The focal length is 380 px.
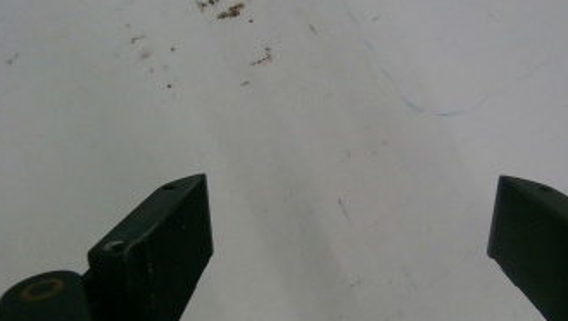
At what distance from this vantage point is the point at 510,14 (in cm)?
22.9

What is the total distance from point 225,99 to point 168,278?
0.15 metres

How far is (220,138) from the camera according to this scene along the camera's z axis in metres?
0.21

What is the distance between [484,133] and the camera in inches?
8.46

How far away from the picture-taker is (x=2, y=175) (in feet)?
0.67

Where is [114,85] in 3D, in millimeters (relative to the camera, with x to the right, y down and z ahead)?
(-91, -40, 212)

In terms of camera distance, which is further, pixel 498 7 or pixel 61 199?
pixel 498 7

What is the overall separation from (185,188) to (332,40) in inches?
6.36

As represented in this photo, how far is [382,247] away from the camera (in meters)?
0.20

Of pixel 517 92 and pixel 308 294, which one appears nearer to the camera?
pixel 308 294

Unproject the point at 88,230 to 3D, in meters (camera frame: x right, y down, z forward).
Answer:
(-0.099, 0.036, 0.199)

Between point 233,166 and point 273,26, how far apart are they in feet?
0.28

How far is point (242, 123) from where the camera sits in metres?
0.21

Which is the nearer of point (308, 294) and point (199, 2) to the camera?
point (308, 294)

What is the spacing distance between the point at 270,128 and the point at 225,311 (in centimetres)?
10.0

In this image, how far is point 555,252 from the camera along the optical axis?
2.94 inches

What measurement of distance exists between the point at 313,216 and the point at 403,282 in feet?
0.20

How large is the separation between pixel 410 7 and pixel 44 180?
227 millimetres

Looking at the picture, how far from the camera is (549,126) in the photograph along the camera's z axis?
217mm

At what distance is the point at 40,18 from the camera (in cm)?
21.8

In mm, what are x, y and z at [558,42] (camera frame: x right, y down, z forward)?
(175, -76, 227)
